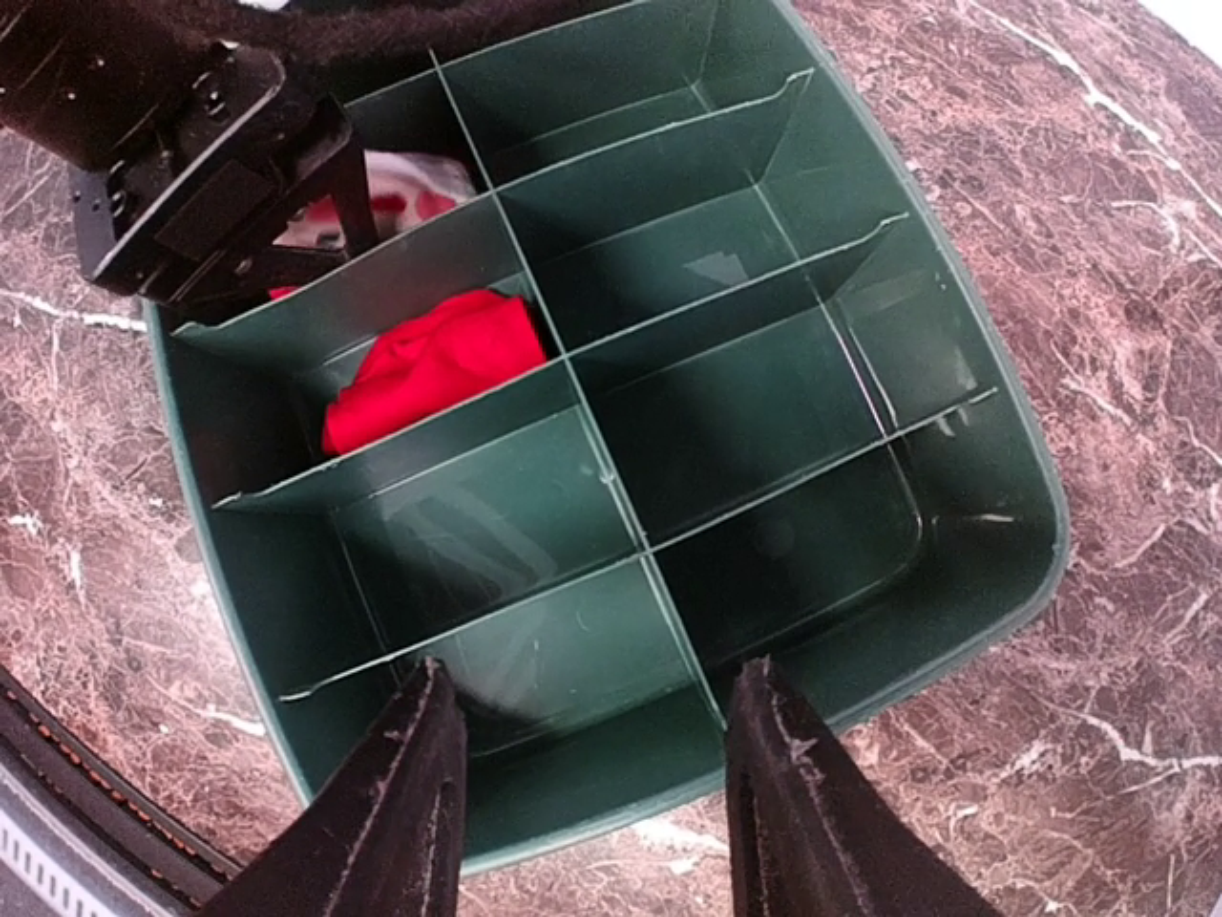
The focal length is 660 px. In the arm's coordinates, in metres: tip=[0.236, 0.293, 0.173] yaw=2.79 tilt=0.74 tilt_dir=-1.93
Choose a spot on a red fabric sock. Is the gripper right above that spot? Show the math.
Red fabric sock: pixel (478, 342)
Spot straight below the gripper: (600, 600)
Error right in the picture ≈ -0.040 m
Error up in the picture ≈ 0.086 m
Picture right, in the arm's axes = (cos(yaw), sin(yaw)) = (cos(2.79), sin(2.79)) = (-0.939, 0.344)
Picture up, in the arm's axes = (-sin(yaw), cos(yaw)) = (-0.344, -0.939)
Move = error right × picture right + error up × picture up = -0.040 × (-0.939, 0.344) + 0.086 × (-0.344, -0.939) = (0.008, -0.095) m
New position = tip + move = (0.236, 0.293) + (0.008, -0.095) = (0.244, 0.198) m
Distance to move = √(0.008² + (-0.095)²) = 0.095 m
Lined up (within 0.02 m)? 0.095 ≥ 0.02, so no
